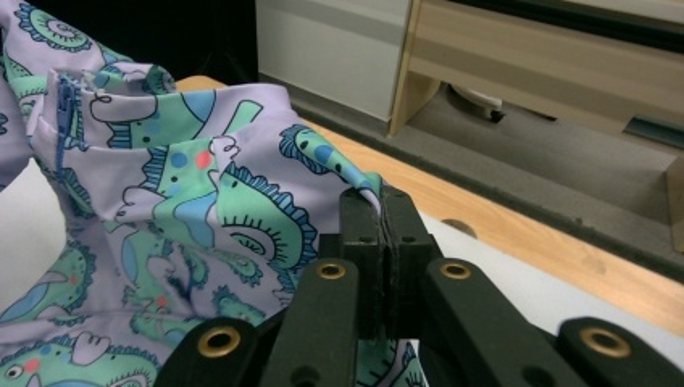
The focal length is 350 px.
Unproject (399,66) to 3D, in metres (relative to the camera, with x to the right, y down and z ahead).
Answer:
(0.234, -0.511, 1.416)

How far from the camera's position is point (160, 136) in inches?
6.18

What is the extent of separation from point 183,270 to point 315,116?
1.587 m

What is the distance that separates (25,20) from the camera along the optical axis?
17.2 cm

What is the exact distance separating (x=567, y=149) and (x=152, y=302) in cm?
189.4

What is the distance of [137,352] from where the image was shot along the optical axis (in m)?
0.197

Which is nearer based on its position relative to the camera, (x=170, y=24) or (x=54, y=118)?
(x=54, y=118)

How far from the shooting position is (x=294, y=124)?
128 mm

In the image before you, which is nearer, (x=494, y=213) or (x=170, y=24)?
(x=494, y=213)

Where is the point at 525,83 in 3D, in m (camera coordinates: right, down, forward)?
(0.640, -0.384, 1.215)

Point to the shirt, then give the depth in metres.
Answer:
[218, 200], 0.131 metres

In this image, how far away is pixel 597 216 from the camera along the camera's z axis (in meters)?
1.324

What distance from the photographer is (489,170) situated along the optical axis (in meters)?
1.490

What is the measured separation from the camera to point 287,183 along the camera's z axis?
4.85 inches

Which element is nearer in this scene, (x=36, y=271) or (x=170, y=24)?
(x=36, y=271)

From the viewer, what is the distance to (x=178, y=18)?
1.286m

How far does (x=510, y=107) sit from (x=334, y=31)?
1.073 metres

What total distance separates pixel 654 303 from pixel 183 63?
1544mm
